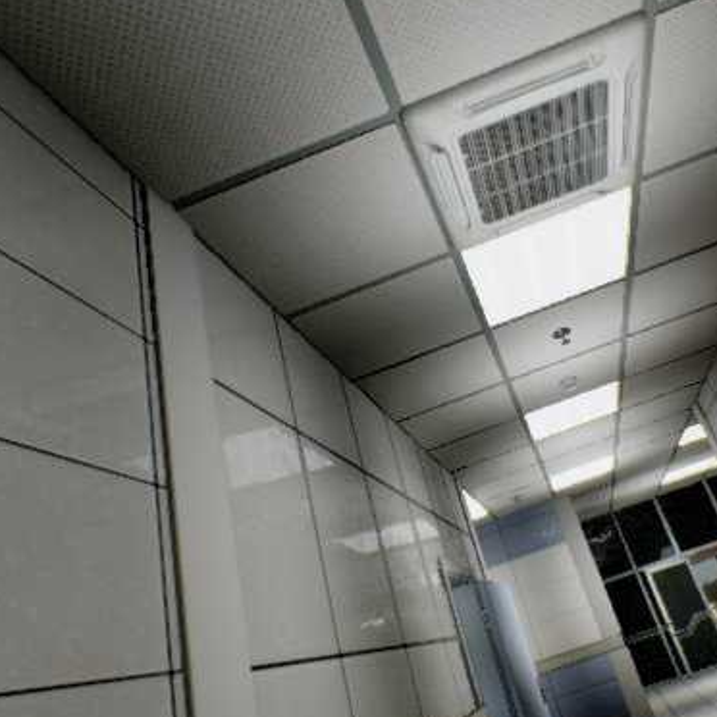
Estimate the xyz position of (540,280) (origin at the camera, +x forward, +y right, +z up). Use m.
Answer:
(3.64, 1.13, 0.48)

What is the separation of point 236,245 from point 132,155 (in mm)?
625

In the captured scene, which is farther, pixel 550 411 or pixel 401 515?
pixel 550 411

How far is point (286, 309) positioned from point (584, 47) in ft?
6.28

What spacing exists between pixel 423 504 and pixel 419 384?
111 cm

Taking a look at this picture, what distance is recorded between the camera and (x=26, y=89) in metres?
1.99

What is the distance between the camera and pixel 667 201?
3.19m

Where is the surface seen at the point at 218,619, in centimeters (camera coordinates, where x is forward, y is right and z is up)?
(185, -38, -74)

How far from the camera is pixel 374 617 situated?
122 inches

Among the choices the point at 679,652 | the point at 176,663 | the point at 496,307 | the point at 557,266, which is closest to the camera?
the point at 176,663

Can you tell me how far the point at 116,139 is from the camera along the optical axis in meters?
2.24

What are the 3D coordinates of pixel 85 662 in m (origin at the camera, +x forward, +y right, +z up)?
(1.41, -0.55, -0.63)

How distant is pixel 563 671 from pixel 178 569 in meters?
8.80

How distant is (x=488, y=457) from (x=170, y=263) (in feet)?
16.7

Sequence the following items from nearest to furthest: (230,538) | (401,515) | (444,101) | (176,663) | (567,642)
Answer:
(176,663) < (230,538) < (444,101) < (401,515) < (567,642)

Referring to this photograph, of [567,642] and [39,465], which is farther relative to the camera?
[567,642]

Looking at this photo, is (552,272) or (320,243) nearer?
(320,243)

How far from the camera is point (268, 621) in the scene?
2158 millimetres

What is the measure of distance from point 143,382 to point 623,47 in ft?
6.78

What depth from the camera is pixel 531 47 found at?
7.14ft

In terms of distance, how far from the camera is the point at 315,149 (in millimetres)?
2447

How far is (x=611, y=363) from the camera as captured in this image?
5.12 metres

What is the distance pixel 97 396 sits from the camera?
176cm
